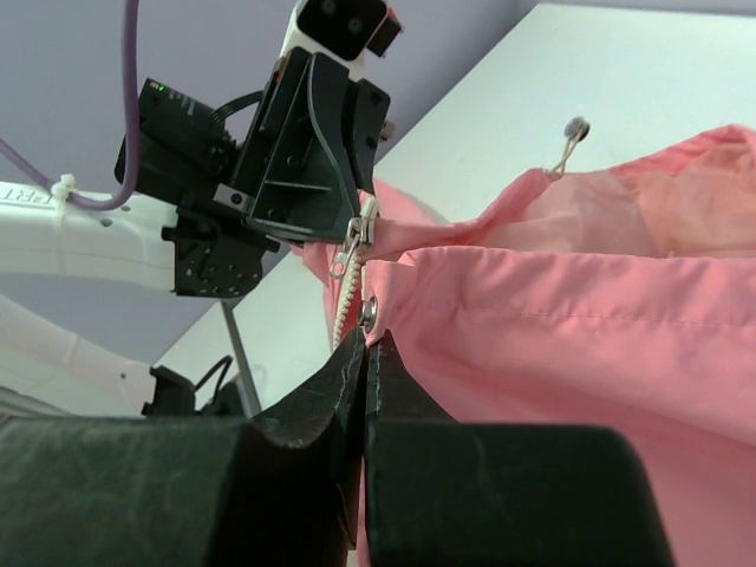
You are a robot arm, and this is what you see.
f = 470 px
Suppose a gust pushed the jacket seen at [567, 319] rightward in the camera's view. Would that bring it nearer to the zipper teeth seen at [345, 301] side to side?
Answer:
no
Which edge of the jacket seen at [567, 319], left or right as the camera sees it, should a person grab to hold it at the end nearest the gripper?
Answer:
left
